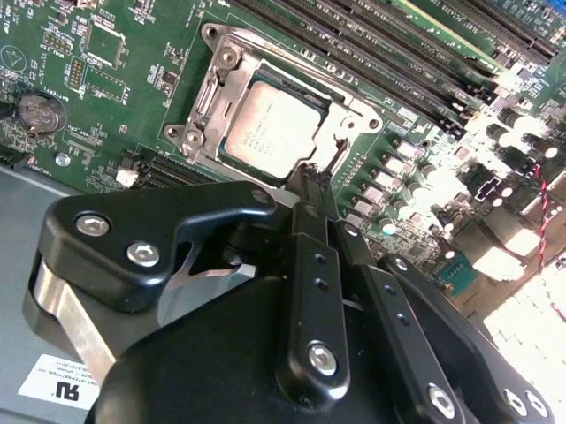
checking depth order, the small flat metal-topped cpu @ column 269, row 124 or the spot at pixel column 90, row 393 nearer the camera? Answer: the spot at pixel column 90, row 393
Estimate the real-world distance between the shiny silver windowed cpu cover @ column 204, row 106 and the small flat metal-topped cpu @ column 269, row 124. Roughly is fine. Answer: about 3 cm
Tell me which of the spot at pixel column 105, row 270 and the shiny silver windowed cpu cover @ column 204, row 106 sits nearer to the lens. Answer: the spot at pixel column 105, row 270
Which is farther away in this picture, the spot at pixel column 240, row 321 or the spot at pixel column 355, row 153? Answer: the spot at pixel column 355, row 153
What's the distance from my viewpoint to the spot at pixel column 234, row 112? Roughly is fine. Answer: about 18 cm
